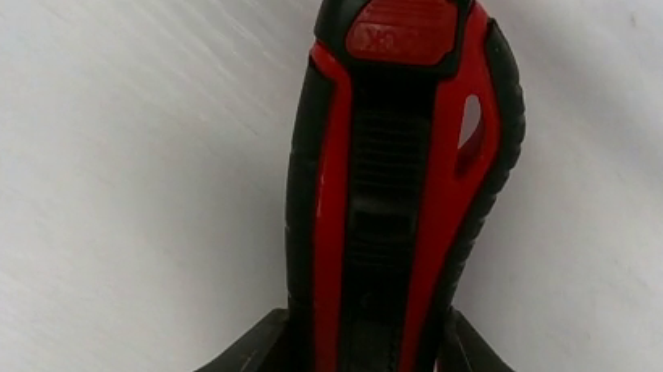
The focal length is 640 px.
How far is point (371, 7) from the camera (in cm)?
10.0
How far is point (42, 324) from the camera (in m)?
0.17
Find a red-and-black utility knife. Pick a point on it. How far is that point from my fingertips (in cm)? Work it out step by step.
Where the fingertips would meet: at (366, 326), depth ≈ 14.9 cm
Red-and-black utility knife: at (409, 117), depth ≈ 10.7 cm
Forward = object depth - fingertip depth = 10.7 - 14.9 = -4.2 cm
Right of the fingertips ≈ 0.9 cm
Down from the fingertips ≈ -4.0 cm
Distance = sqrt(forward^2 + right^2 + down^2) = sqrt((-4.2)^2 + 0.9^2 + (-4.0)^2) = 5.9 cm
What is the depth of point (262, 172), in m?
0.15
